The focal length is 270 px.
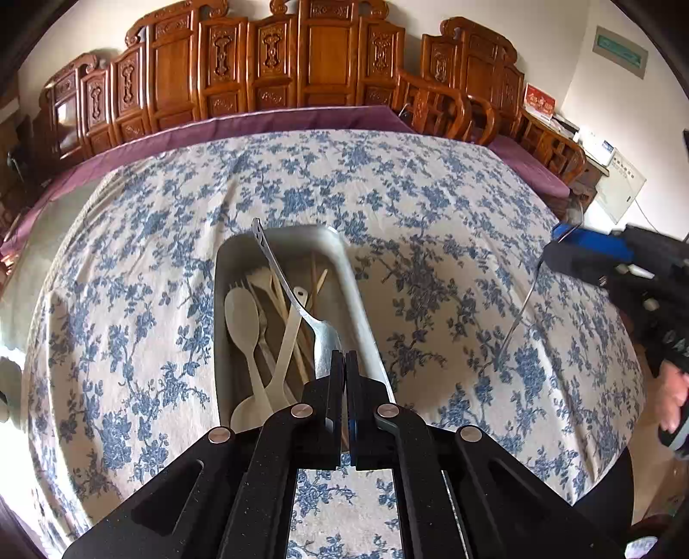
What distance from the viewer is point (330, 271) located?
0.289m

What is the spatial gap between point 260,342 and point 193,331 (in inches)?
3.01

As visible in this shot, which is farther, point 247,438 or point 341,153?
point 341,153

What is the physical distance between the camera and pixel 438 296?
29.2 cm

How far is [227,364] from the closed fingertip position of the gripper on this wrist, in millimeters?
118

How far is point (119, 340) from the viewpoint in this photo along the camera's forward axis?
216 millimetres

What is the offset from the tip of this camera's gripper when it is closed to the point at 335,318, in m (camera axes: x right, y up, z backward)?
(-0.008, 0.010, -0.130)

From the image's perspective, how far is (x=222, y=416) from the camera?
0.161m

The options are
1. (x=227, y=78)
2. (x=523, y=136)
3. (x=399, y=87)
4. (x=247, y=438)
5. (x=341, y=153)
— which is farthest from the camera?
(x=523, y=136)

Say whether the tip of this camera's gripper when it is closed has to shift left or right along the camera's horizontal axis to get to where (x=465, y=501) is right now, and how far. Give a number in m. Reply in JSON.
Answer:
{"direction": "right", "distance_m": 0.032}

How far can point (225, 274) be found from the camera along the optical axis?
0.237 meters

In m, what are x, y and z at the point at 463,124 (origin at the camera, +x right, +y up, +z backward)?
(0.362, 0.510, -0.626)

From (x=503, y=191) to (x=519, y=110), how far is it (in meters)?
1.223

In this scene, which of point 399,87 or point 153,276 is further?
point 399,87

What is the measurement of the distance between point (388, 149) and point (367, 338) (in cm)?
45.1

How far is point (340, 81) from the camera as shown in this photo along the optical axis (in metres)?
0.895

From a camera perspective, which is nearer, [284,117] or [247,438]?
[247,438]

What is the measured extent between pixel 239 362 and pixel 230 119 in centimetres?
104.7

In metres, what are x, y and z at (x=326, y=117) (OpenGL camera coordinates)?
(-0.069, 0.674, -0.854)

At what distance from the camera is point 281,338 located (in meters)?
0.237

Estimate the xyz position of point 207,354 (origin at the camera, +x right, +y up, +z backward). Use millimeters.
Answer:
(-131, -59, -226)

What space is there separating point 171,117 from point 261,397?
1.282 meters

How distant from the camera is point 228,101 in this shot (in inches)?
33.39

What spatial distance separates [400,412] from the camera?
7.7 centimetres

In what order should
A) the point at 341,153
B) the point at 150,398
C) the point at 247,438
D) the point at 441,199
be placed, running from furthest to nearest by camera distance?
the point at 341,153, the point at 441,199, the point at 150,398, the point at 247,438

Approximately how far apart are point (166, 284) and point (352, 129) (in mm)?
806

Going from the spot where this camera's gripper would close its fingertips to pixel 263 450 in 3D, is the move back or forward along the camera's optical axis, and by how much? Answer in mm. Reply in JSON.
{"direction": "back", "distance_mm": 71}
